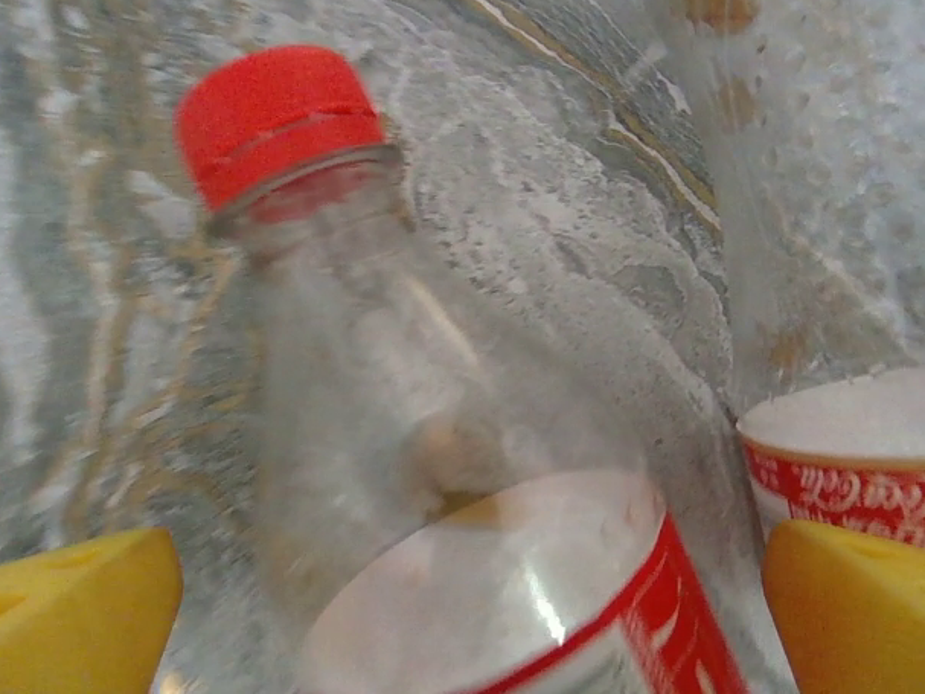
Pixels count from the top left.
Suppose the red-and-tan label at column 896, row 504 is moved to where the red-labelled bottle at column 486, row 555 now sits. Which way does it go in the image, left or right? left
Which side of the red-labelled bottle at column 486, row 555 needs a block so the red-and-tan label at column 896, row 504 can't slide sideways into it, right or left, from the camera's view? right
